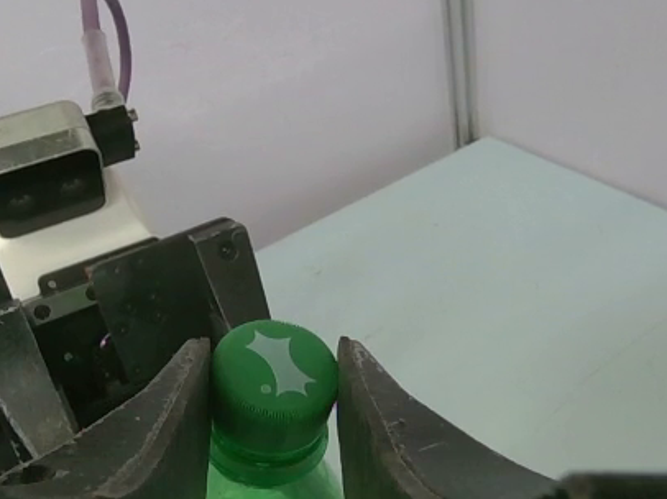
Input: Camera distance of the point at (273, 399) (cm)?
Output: The range from the camera to the point at (273, 399) is 13.0 centimeters.
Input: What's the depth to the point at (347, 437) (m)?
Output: The range from the camera to the point at (347, 437) is 0.132 meters.
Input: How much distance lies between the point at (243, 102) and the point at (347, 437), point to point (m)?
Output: The distance of the point at (243, 102) from the point at (347, 437) is about 0.756 meters.
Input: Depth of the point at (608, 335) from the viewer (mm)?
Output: From the lens, the point at (608, 335) is about 653 millimeters away.
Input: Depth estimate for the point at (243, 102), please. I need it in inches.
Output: In this image, the depth of the point at (243, 102) is roughly 33.1 inches.
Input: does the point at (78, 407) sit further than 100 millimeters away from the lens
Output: Yep.
